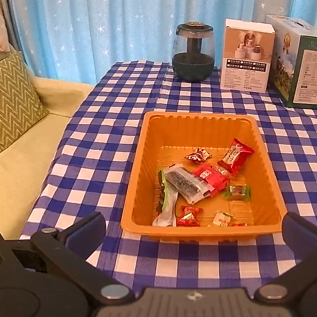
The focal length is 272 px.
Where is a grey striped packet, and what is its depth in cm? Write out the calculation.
Location: (185, 183)
Endpoints: (178, 192), (194, 175)
Span in the image = √((194 − 178)² + (192 − 175)²) = 23 px
Real span ≈ 3.9 cm
Distance = focal length × real span / span in the image = 272 × 3.9 / 23 = 46.1 cm
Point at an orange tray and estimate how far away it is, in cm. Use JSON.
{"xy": [144, 169], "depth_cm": 41.1}
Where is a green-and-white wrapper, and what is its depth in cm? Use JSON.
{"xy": [166, 202], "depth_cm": 39.6}
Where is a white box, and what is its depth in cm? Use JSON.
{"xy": [248, 56], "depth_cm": 69.1}
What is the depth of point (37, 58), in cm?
123.6
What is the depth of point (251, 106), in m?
0.681
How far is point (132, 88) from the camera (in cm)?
72.4
